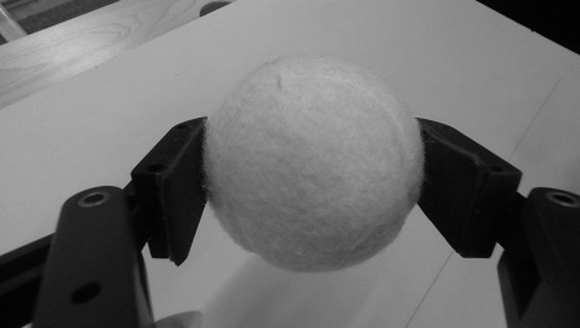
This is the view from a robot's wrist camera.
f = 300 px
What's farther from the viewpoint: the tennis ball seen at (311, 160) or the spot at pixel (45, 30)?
The spot at pixel (45, 30).
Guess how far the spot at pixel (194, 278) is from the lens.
6.9 in.
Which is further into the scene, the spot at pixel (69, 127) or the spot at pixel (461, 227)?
The spot at pixel (69, 127).
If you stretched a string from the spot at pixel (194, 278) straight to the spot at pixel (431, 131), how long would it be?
5.9 in.
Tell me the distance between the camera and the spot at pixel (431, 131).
3.9 in.
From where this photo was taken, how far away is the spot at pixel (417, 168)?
3.6 in.
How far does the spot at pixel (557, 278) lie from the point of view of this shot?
2.1 in.
